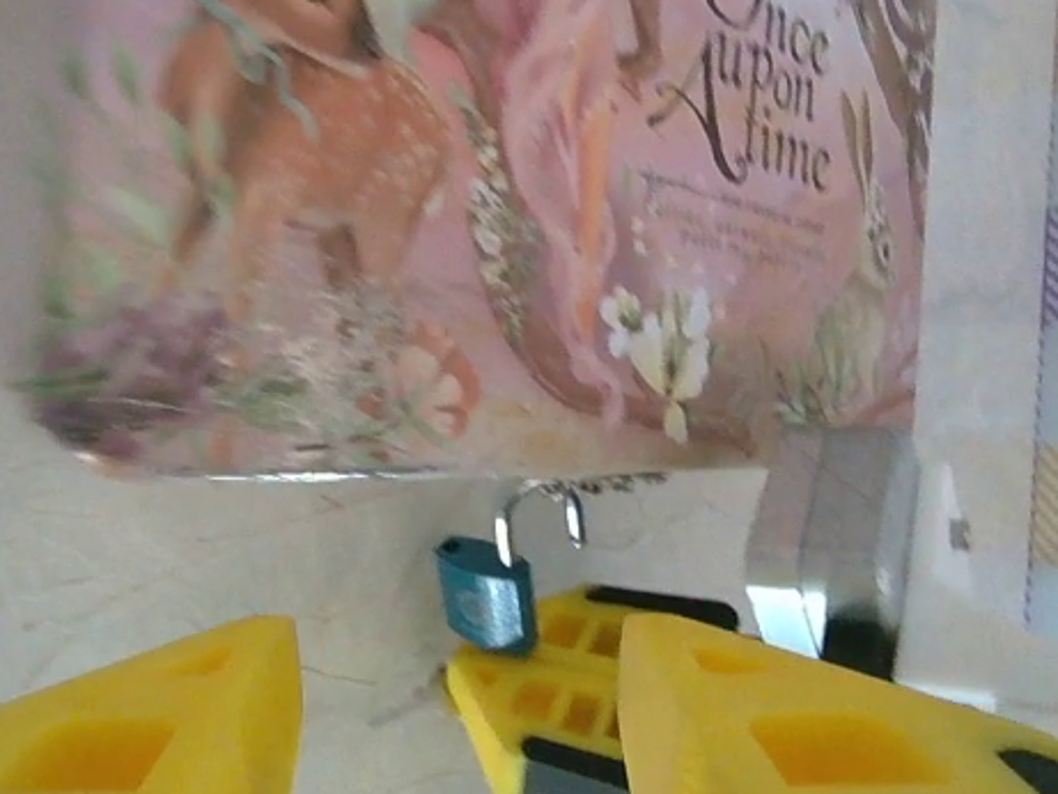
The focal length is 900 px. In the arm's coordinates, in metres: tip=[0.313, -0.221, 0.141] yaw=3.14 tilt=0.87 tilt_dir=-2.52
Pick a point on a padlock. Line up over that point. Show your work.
Padlock: pixel (489, 595)
Going straight down, the gripper lands at: (33, 503)
Error right in the image ≈ 0.088 m
Error up in the image ≈ -0.029 m
Image right, in the arm's axes = (cos(yaw), sin(yaw)) = (cos(3.14), sin(3.14)) = (-1.000, 0.002)
Image up, in the arm's axes = (-sin(yaw), cos(yaw)) = (-0.002, -1.000)
Move = error right × image right + error up × image up = 0.088 × (-1.000, 0.002) + (-0.029) × (-0.002, -1.000) = (-0.088, 0.029) m
Goal = tip + move = (0.313, -0.221) + (-0.088, 0.029) = (0.225, -0.192) m
Length of the move = √((-0.088)² + 0.029²) = 0.093 m
Lined up before moving (within 0.02 m)? 0.093 ≥ 0.02, so no
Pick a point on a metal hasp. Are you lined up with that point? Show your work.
Metal hasp: pixel (841, 496)
Going straight down, the gripper lands at: (33, 503)
Error right in the image ≈ 0.092 m
Error up in the image ≈ 0.004 m
Image right, in the arm's axes = (cos(yaw), sin(yaw)) = (cos(3.14), sin(3.14)) = (-1.000, 0.002)
Image up, in the arm's axes = (-sin(yaw), cos(yaw)) = (-0.002, -1.000)
Move = error right × image right + error up × image up = 0.092 × (-1.000, 0.002) + 0.004 × (-0.002, -1.000) = (-0.092, -0.004) m
Goal = tip + move = (0.313, -0.221) + (-0.092, -0.004) = (0.221, -0.225) m
Length of the move = √((-0.092)² + (-0.004)²) = 0.092 m
Lined up (within 0.02 m)? 0.092 ≥ 0.02, so no
